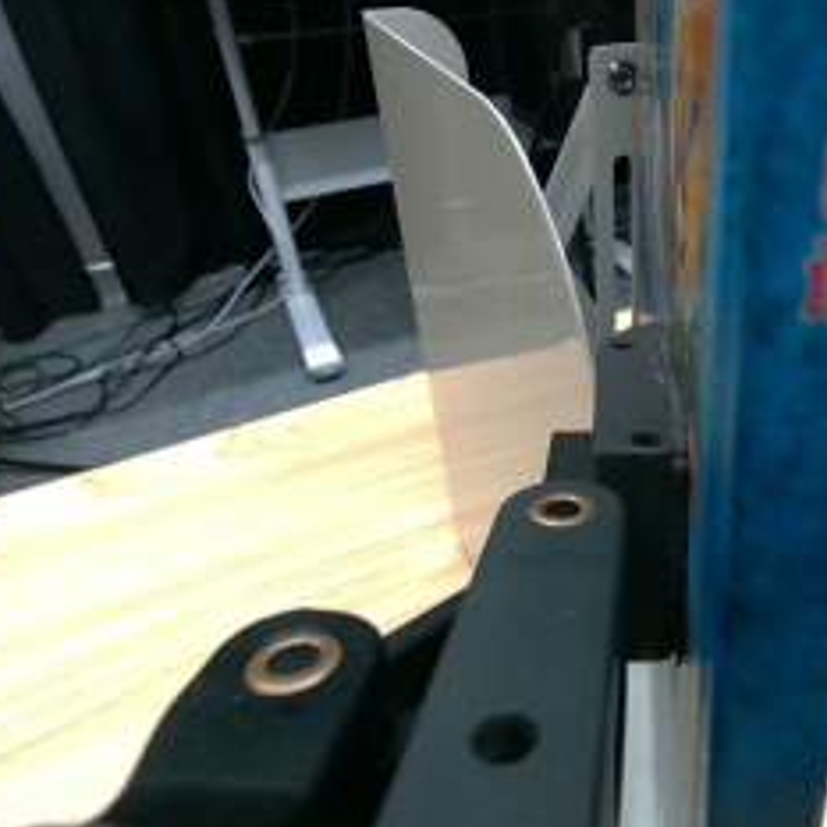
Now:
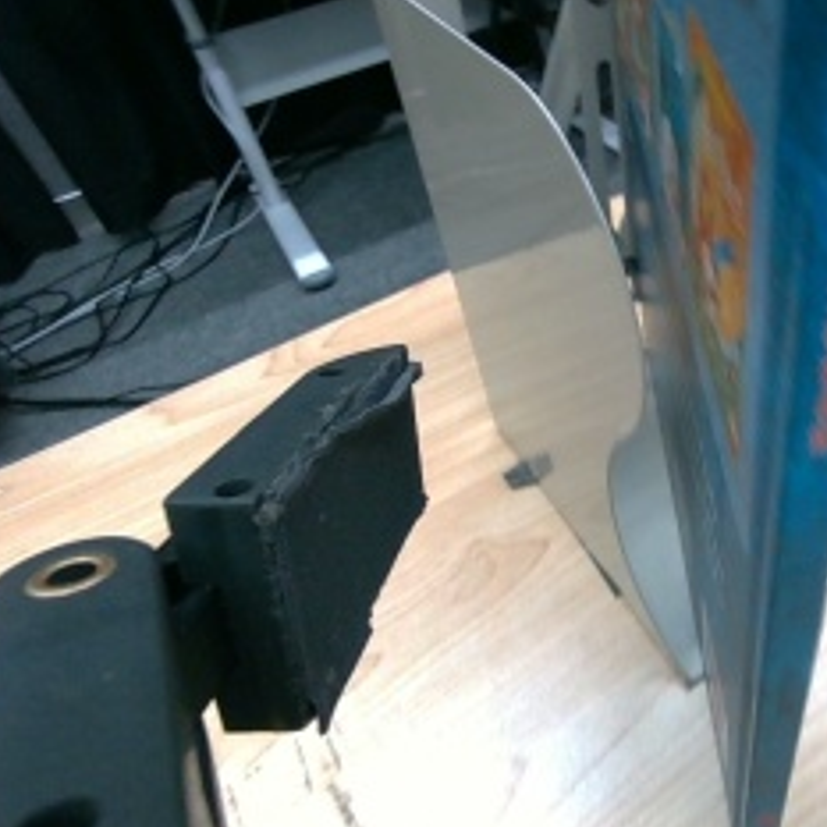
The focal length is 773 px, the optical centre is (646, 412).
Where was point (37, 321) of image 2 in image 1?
[40, 382]
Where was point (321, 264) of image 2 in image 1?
[332, 356]
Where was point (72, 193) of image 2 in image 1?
[104, 264]
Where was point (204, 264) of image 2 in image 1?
[217, 344]
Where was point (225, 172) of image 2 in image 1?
[255, 259]
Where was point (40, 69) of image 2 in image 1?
[99, 147]
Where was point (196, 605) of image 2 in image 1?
on the gripper
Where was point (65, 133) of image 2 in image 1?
[109, 207]
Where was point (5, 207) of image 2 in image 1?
[36, 270]
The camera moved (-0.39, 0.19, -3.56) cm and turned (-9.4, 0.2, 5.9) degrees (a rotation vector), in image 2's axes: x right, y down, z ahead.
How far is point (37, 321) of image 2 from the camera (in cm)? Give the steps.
Match in image 1: (40, 382)
Lens distortion: small
Without the rotation = (40, 382) rotated by (9.4, -0.2, -5.9) degrees = (21, 317)
Parallax in x = 21 - 37 = -16 px
Pixels from centre = 21 - 646 = -625 px
Depth = (focal length * move right - pixels from centre * move ahead) / parallax = (773 * (-0.39) - (-625) * (-3.56)) / (-16) = (-301.47 - 2225) / (-16) = -2526.47 / (-16) = 157.9 cm
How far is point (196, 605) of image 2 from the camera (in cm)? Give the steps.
Match in image 1: it moves with the camera, so can't triangulate
Estimated depth: about 6.8 cm
